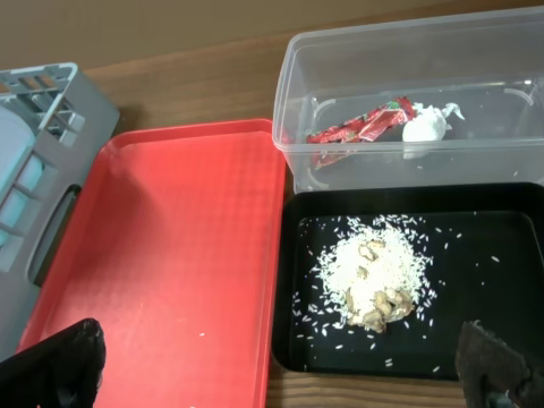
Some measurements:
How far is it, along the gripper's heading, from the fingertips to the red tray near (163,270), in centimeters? 29.6 cm
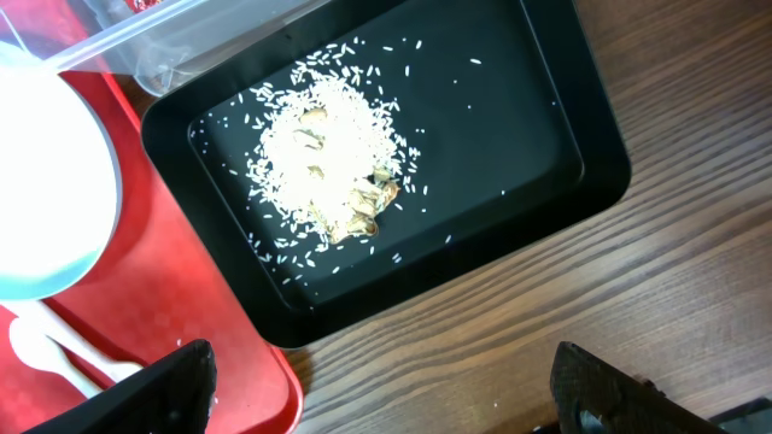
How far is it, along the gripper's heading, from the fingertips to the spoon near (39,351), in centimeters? 16.7 cm
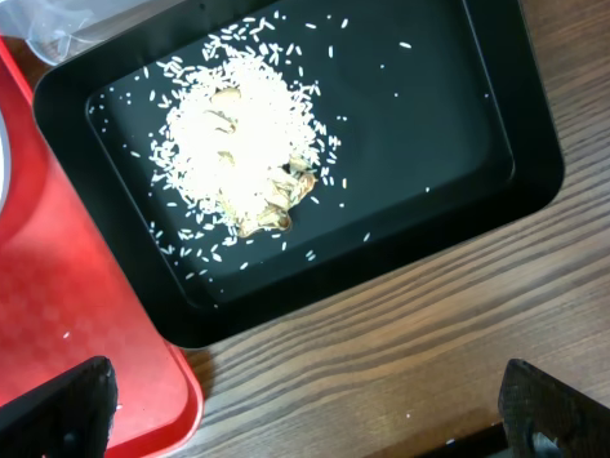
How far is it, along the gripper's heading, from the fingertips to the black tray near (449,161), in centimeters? 19.9 cm
